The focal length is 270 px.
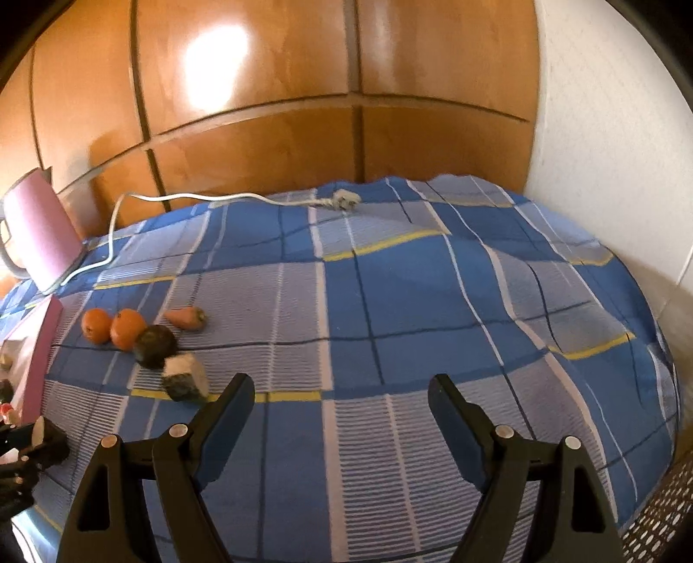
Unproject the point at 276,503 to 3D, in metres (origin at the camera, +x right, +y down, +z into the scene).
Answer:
(-0.036, 0.112, 0.114)

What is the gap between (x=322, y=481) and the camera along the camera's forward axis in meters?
0.13

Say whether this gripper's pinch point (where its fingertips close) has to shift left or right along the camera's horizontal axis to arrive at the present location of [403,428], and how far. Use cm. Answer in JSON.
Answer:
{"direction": "right", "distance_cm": 3.8}

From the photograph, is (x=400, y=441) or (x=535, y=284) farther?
(x=535, y=284)

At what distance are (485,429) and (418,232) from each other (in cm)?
22.4

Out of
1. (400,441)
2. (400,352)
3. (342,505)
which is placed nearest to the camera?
(342,505)

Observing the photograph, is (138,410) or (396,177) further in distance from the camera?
(396,177)

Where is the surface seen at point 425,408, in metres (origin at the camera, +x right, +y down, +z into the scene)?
(0.055, 0.069, 0.157)

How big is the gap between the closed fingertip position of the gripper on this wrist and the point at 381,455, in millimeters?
58

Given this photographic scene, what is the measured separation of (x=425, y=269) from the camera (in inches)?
9.77

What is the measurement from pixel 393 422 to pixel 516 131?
23.23 inches

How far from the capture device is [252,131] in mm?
369

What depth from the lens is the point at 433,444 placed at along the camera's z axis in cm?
13.8

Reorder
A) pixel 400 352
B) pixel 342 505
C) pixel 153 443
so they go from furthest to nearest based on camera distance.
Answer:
pixel 400 352, pixel 342 505, pixel 153 443

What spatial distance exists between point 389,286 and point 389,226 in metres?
0.07

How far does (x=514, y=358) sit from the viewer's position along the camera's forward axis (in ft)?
0.58

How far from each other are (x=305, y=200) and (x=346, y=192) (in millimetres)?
64

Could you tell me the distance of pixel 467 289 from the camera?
0.769 feet

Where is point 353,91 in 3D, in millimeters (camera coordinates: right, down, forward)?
(22, -350, 341)

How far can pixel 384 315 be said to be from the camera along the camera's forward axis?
0.22 metres

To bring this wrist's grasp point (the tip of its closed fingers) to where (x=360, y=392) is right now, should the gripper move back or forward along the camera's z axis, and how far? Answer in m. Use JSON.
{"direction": "forward", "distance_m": 0.041}

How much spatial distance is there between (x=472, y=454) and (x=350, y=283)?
200 millimetres

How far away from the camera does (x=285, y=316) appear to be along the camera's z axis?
0.23 meters

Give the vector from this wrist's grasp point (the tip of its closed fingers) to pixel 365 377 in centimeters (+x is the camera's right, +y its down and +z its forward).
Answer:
(1.6, 1.6, 4.9)

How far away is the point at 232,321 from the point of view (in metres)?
0.22

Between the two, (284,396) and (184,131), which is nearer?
(284,396)
